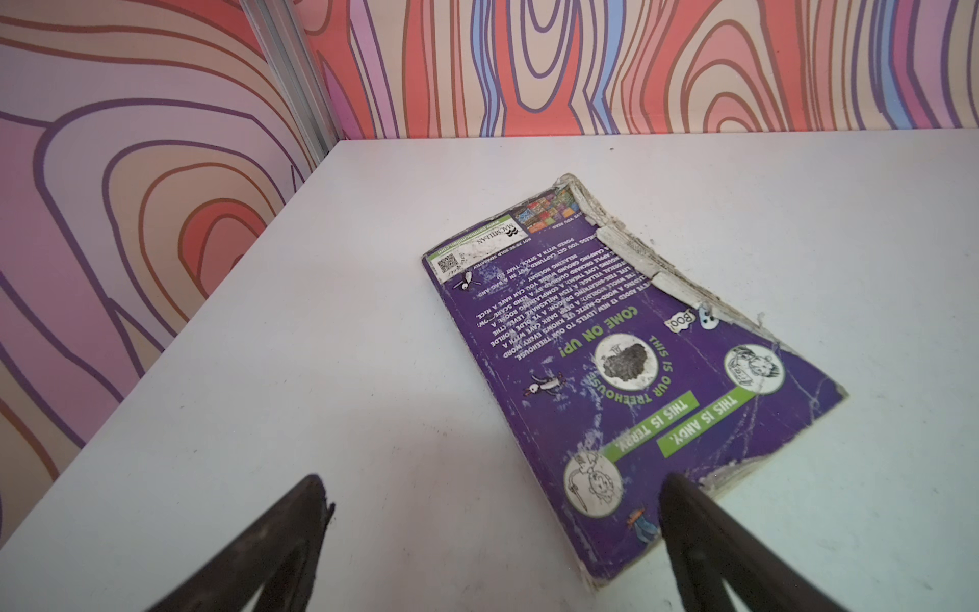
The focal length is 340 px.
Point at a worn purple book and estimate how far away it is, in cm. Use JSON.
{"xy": [640, 383], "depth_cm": 16.2}
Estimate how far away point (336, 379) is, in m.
0.208
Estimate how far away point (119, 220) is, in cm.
24.5
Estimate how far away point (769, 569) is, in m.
0.063
